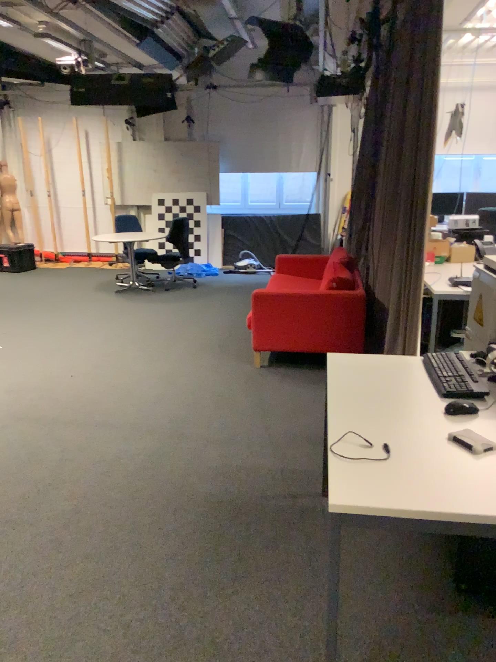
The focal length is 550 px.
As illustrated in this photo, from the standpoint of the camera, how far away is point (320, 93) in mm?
3928

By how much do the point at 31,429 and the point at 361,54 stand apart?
3224 mm

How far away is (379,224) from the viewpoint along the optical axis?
3996 mm

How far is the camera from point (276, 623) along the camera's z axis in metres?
1.92

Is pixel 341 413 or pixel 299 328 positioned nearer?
pixel 341 413

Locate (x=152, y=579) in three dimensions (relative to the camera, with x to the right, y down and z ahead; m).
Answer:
(-0.37, 0.99, 2.12)

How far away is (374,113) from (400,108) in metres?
0.25

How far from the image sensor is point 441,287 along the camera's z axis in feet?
12.8

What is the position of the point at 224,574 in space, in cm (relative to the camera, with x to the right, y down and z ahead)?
(-9, 98, 215)

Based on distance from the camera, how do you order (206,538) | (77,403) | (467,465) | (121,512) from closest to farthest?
(467,465), (206,538), (121,512), (77,403)

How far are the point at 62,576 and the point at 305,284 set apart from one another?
290cm

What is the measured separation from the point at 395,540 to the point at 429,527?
24 centimetres

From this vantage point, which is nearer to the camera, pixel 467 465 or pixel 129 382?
pixel 467 465

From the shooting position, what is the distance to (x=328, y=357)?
8.05ft

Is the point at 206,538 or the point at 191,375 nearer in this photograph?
the point at 206,538

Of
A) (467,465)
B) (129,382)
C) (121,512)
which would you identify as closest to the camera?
(467,465)

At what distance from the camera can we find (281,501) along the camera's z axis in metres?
2.63

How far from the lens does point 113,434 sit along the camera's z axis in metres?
3.32

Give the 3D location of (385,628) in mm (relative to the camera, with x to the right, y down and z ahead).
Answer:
(478, 1054, 1895)

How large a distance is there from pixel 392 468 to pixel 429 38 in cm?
277

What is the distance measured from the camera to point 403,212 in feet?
11.7

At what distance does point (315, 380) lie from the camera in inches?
165

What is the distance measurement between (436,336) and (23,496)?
3.07 m
